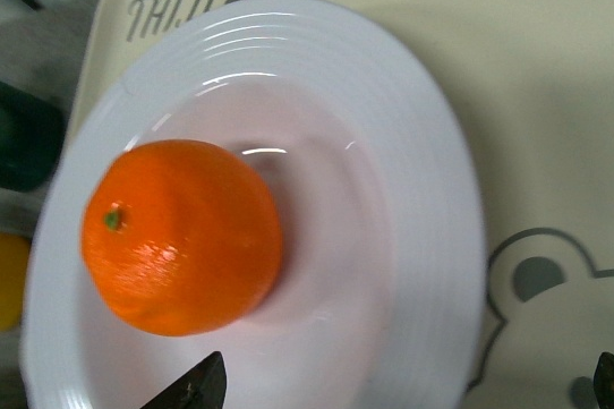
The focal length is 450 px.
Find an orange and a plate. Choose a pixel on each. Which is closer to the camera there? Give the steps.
Orange: at (182, 232), depth: about 14.6 cm
Plate: at (348, 366), depth: about 17.0 cm
Depths: 14.6 < 17.0
Closer to the camera: orange
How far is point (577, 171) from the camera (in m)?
0.143
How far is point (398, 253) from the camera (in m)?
0.142
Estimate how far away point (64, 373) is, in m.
0.208
